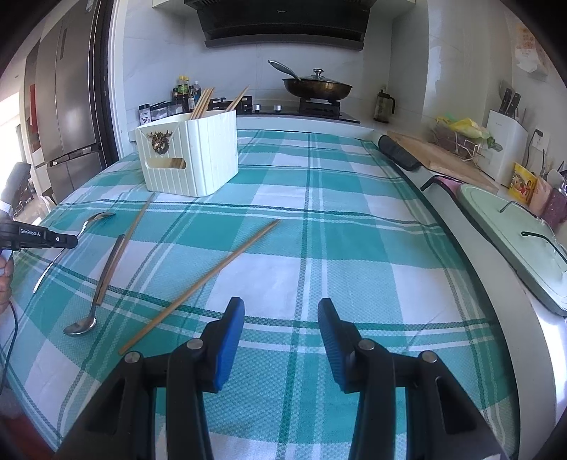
Which is nearer to us in this shot, the chopstick at pixel (x=138, y=217) or the point at (x=310, y=94)? Reply in plain English.
Answer: The chopstick at pixel (x=138, y=217) and the point at (x=310, y=94) differ in depth, and the closer of them is the chopstick at pixel (x=138, y=217).
Looking at this photo, is the box at pixel (x=188, y=159) farther from the camera than the lidded wok at pixel (x=315, y=85)? Reply YES or NO.
Answer: NO.
Is the teal checked cloth at pixel (x=354, y=230) further away from the camera than the point at (x=254, y=279)? Reply YES or NO.
Answer: YES.
How far would I have to move to get from the lidded wok at pixel (x=315, y=85) to the box at pixel (x=188, y=159) in a straight line? Reply in plain English.
Answer: The vector from the lidded wok at pixel (x=315, y=85) to the box at pixel (x=188, y=159) has a length of 73.2 cm.
Need depth of the point at (x=320, y=208) from the camera. Reply in plain English.
Answer: From the lens, the point at (x=320, y=208) is about 30.5 cm away.
Which is the more distant of the point at (x=344, y=406) and the point at (x=466, y=243)? Reply in plain English.
Answer: Of the point at (x=344, y=406) and the point at (x=466, y=243), the one sitting further away is the point at (x=466, y=243).
